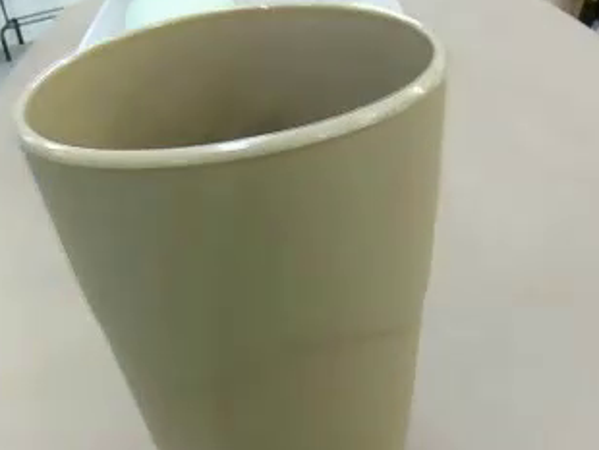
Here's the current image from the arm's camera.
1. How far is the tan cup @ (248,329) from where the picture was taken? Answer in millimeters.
~125 mm.
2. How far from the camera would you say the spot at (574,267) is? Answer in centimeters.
~32.6 cm.
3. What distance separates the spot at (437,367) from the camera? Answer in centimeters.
~27.9 cm.
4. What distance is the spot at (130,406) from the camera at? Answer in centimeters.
~27.6 cm.
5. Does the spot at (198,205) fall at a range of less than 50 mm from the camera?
Nope.
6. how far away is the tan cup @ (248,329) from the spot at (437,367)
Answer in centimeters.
~17.2 cm.
